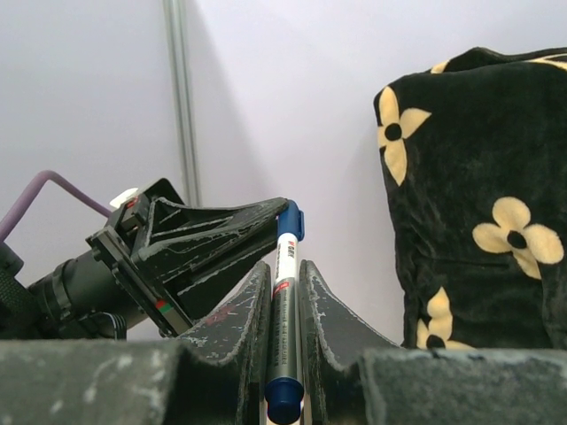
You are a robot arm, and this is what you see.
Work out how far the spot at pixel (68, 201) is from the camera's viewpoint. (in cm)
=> approximately 69.4cm
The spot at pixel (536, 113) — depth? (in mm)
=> approximately 457mm
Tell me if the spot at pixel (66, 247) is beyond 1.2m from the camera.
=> no
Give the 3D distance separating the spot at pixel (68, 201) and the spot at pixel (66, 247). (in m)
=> approximately 0.083m
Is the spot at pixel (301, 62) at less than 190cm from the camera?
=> yes
